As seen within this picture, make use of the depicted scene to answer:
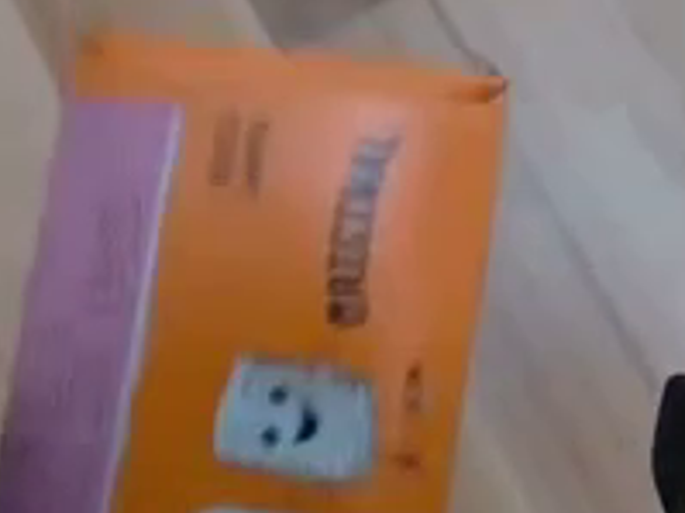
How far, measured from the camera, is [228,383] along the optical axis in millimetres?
98

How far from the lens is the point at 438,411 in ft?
0.324

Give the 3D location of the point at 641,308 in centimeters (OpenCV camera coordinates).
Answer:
(5.6, 1.0, 22.5)

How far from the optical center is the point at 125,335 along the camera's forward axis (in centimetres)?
9.9

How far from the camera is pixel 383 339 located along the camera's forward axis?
0.099 m

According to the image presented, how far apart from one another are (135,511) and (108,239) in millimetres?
24

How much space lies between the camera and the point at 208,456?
0.097 meters

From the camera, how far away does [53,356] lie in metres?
0.101

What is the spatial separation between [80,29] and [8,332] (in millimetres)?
64

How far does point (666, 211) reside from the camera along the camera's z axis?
0.226 meters

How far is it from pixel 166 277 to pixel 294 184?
0.046 ft

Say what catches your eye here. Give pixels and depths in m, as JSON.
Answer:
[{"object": "orange cereal box", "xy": [239, 418], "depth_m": 0.098}]

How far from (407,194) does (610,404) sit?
134mm

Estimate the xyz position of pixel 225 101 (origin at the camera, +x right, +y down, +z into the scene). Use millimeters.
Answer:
(-11, -14, 102)

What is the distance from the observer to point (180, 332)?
99mm
